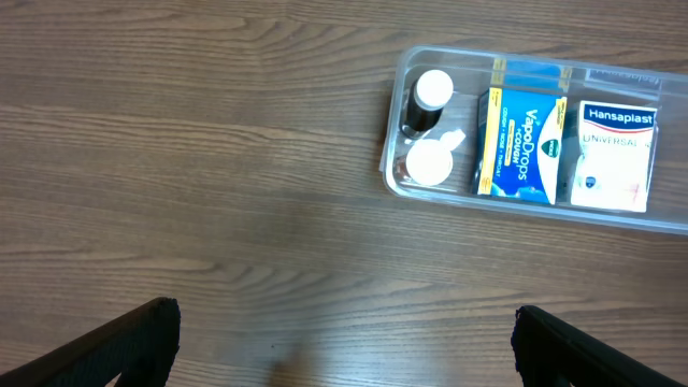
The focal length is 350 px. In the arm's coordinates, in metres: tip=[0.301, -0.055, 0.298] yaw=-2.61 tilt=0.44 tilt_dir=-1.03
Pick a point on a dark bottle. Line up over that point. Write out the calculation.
Dark bottle: pixel (431, 91)
Spot straight below the gripper: (346, 219)
Gap right in the image ~ 0.068 m
Gap up in the image ~ 0.114 m
Image right, in the arm's axes = (cos(yaw), sin(yaw)) = (cos(-2.61), sin(-2.61)) = (-0.862, -0.507)
Image up, in the arm's axes = (-sin(yaw), cos(yaw)) = (0.507, -0.862)
Move = gap right * image right + gap up * image up = 0.068 * (-0.862, -0.507) + 0.114 * (0.507, -0.862) = (-0.001, -0.133) m
Goal = tip + move = (0.301, -0.055) + (-0.001, -0.133) = (0.300, -0.188) m
Length of the move = sqrt((-0.001)**2 + (-0.133)**2) = 0.133 m
Lined up before the move (within 0.02 m)? 0.133 >= 0.02, so no
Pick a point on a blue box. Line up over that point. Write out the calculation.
Blue box: pixel (519, 114)
Spot straight below the gripper: (346, 219)
Gap right in the image ~ 0.179 m
Gap up in the image ~ 0.114 m
Image right, in the arm's axes = (cos(yaw), sin(yaw)) = (cos(-2.61), sin(-2.61)) = (-0.862, -0.507)
Image up, in the arm's axes = (-sin(yaw), cos(yaw)) = (0.507, -0.862)
Move = gap right * image right + gap up * image up = 0.179 * (-0.862, -0.507) + 0.114 * (0.507, -0.862) = (-0.096, -0.189) m
Goal = tip + move = (0.301, -0.055) + (-0.096, -0.189) = (0.205, -0.244) m
Length of the move = sqrt((-0.096)**2 + (-0.189)**2) = 0.212 m
Lined up before the move (within 0.02 m)? 0.212 >= 0.02, so no
